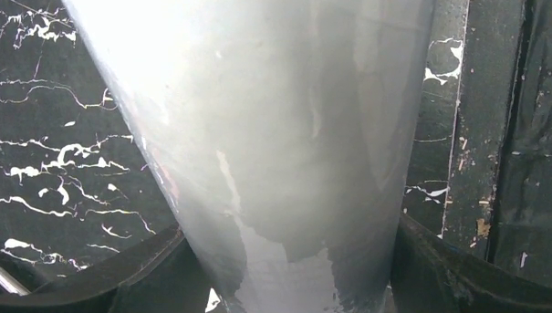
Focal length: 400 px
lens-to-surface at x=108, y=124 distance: 31.8 centimetres
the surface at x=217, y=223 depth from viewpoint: 7.9 centimetres
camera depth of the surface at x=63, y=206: 34.7 centimetres
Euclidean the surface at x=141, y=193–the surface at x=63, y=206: 7.8 centimetres
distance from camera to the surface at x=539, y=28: 23.0 centimetres
